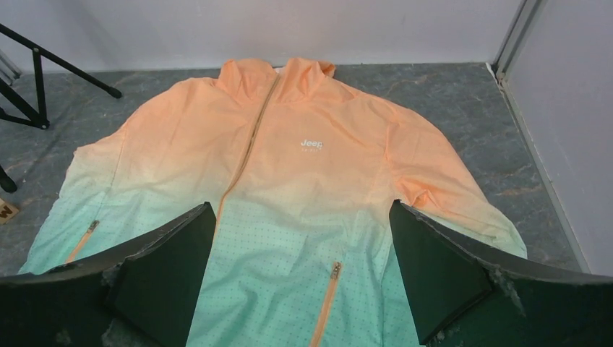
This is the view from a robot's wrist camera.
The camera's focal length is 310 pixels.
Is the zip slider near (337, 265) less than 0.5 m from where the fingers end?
yes
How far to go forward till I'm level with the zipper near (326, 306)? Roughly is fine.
3 cm
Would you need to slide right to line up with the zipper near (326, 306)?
yes
